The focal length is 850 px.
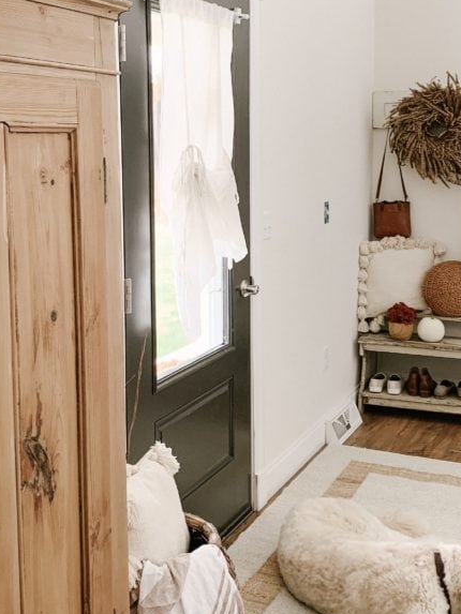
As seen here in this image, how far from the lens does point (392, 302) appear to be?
4731 mm

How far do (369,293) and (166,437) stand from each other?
2218mm

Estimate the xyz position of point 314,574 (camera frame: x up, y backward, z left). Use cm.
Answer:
(-81, -271, -26)

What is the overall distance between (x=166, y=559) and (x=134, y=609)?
0.21 m

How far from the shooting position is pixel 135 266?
8.29 feet

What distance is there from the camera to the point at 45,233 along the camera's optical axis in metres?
1.43

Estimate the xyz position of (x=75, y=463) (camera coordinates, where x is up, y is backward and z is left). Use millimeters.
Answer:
(-276, -1569, 276)

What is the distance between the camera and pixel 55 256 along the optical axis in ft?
4.77

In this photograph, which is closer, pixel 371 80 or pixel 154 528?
pixel 154 528

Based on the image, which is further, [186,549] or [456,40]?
[456,40]

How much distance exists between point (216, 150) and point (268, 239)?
0.75 meters

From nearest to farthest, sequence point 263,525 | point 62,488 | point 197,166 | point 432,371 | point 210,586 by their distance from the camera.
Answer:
point 62,488 → point 210,586 → point 197,166 → point 263,525 → point 432,371

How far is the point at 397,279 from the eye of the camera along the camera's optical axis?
4713 millimetres

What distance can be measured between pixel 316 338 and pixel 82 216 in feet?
8.96

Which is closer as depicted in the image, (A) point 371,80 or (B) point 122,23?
(B) point 122,23

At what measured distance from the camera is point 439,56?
4.68 metres

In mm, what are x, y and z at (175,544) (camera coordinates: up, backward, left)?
(-601, -2258, 140)

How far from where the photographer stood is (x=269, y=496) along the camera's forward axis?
3.60 metres

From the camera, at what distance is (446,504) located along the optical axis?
11.7 feet

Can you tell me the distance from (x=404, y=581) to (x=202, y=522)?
0.60 metres

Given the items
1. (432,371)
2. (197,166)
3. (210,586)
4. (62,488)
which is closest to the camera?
(62,488)

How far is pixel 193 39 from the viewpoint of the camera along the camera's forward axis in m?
2.65

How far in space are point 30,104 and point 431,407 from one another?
365 centimetres
